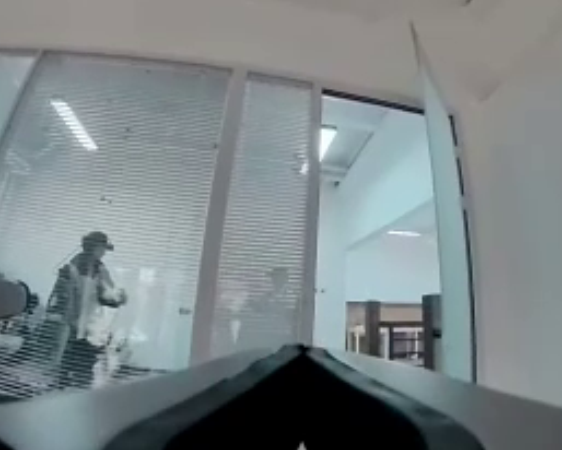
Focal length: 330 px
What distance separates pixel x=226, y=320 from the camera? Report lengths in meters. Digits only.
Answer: 1.42
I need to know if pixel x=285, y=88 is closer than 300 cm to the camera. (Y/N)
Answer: Y.
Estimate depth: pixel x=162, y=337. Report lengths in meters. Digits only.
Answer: 1.35
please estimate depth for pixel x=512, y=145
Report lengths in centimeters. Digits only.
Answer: 167
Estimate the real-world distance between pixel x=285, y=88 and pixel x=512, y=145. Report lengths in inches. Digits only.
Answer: 55
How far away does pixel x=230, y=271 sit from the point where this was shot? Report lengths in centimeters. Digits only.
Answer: 147
